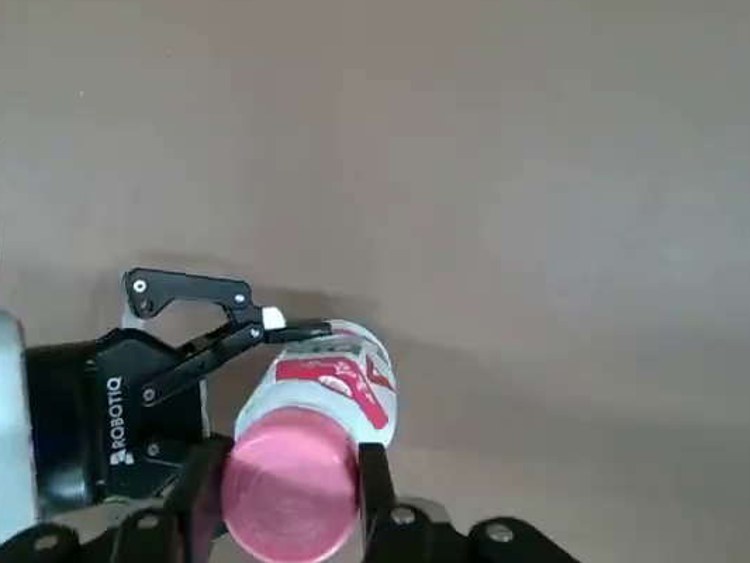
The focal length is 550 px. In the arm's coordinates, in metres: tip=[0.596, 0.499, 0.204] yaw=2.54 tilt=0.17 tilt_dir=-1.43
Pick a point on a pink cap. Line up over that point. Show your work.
Pink cap: pixel (289, 487)
Where the gripper would land: (292, 464)
Gap right in the picture: about 0.002 m
Gap up in the picture: about 0.001 m
Picture right, in the arm's axes = (cos(yaw), sin(yaw)) = (cos(2.54), sin(2.54)) = (-0.824, 0.566)
Picture up, in the arm's axes = (-sin(yaw), cos(yaw)) = (-0.566, -0.824)
Move = gap right * picture right + gap up * picture up = 0.002 * (-0.824, 0.566) + 0.001 * (-0.566, -0.824) = (-0.002, 0.000) m
Goal = tip + move = (0.596, 0.499) + (-0.002, 0.000) = (0.594, 0.499) m
Length of the move = sqrt((-0.002)^2 + 0.000^2) = 0.002 m
Lined up already (within 0.02 m)? 0.002 < 0.02, so yes
